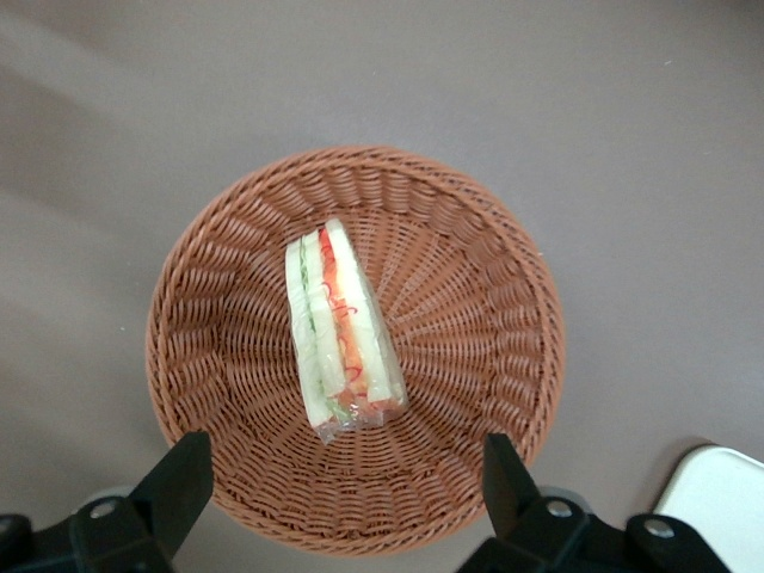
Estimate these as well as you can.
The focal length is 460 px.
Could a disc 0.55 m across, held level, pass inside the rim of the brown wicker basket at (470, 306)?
no

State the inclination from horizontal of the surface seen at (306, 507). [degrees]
55 degrees

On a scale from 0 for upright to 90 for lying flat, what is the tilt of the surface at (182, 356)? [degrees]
27 degrees

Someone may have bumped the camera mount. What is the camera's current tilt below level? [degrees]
86 degrees

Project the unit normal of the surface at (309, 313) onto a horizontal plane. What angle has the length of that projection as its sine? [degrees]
51 degrees

